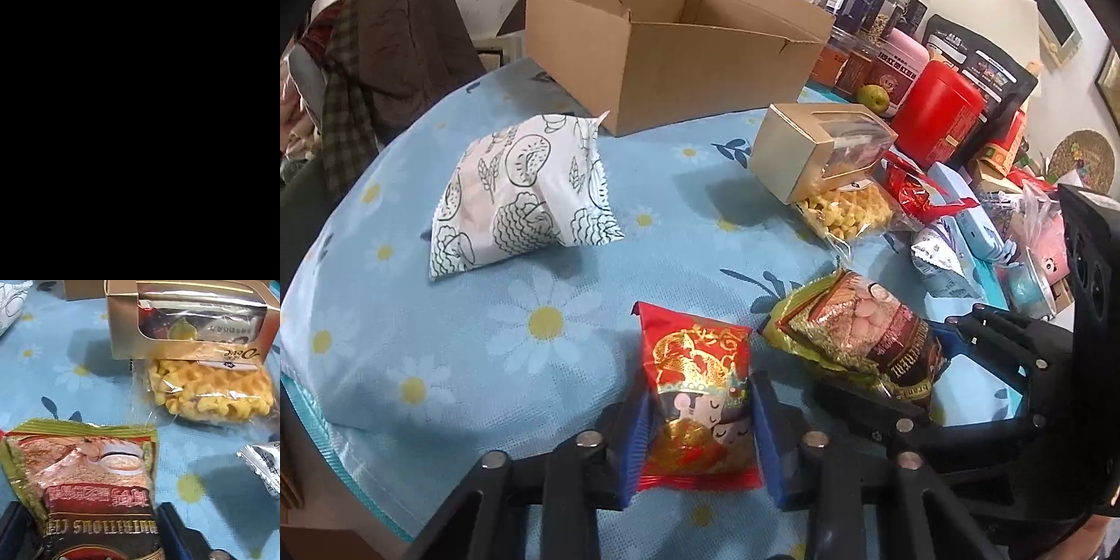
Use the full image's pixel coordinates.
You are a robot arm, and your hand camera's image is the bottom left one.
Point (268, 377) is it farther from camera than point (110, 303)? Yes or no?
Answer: Yes
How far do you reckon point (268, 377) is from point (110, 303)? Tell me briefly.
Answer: Roughly 0.107 metres.
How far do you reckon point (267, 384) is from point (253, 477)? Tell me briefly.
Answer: Around 0.058 metres, point to point.
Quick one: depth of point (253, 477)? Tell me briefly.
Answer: About 0.137 metres.
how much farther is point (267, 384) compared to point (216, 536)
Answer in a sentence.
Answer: The gap is 0.028 metres.
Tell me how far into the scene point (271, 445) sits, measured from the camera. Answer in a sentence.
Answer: The camera is 0.109 metres from point (271, 445).
